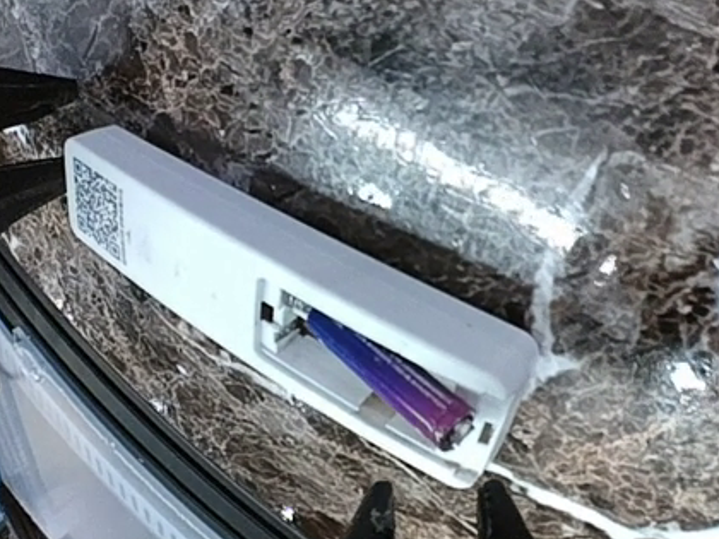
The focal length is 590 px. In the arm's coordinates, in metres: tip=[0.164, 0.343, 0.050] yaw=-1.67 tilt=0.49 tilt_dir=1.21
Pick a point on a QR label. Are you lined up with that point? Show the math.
QR label: pixel (98, 197)
Spot straight below the gripper: (486, 434)
Gap right in the image ≈ -0.120 m
Gap up in the image ≈ 0.034 m
Image right, in the arm's axes = (cos(yaw), sin(yaw)) = (cos(-1.67), sin(-1.67)) = (-0.099, -0.995)
Image up, in the arm's axes = (-sin(yaw), cos(yaw)) = (0.995, -0.099)
Move = gap right × image right + gap up × image up = -0.120 × (-0.099, -0.995) + 0.034 × (0.995, -0.099) = (0.046, 0.116) m
Target = tip + move = (0.164, 0.343) + (0.046, 0.116) = (0.210, 0.459) m
Length of the move = √(0.046² + 0.116²) = 0.125 m
Lined up (within 0.02 m)? 0.125 ≥ 0.02, so no
